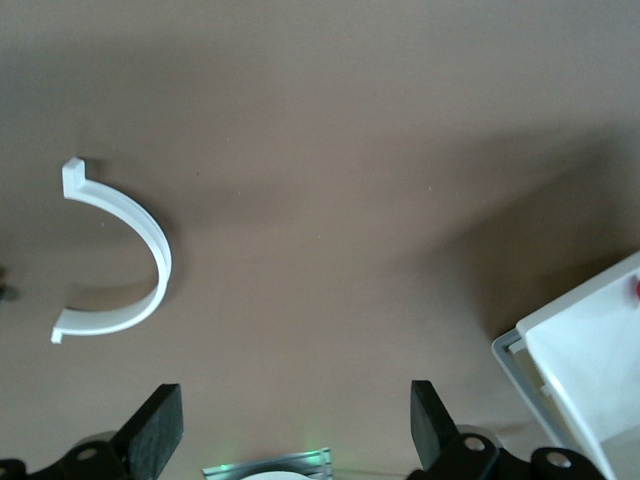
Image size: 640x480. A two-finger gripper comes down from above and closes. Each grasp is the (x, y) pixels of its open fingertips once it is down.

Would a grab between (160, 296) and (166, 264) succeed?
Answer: No

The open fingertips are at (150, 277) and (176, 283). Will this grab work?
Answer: Yes

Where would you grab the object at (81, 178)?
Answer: [[149, 268], [181, 274]]

